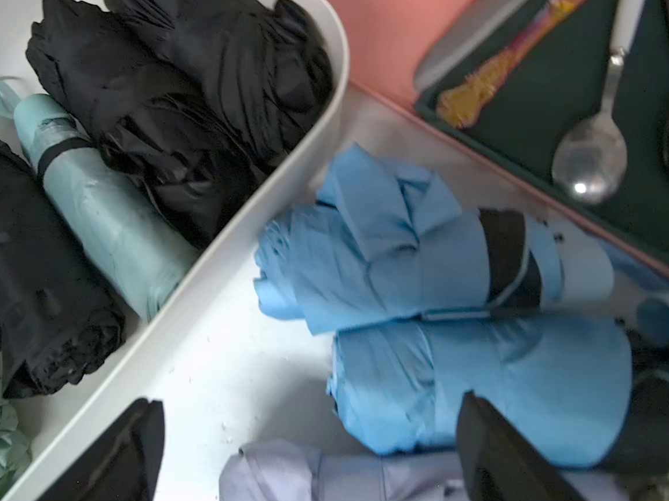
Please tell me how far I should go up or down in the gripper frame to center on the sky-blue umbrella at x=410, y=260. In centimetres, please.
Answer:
Down 2.2 centimetres
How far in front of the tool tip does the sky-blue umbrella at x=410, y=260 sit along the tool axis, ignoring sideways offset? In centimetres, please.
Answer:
9.2 centimetres
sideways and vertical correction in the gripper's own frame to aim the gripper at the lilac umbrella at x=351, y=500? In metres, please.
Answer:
Right 0.019 metres, down 0.101 metres
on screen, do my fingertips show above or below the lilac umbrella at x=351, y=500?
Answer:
Above
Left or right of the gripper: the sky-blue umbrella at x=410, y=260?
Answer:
Right
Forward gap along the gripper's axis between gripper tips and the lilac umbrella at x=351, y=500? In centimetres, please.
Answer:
3.5 centimetres
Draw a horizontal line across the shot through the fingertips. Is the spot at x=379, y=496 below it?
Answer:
Yes
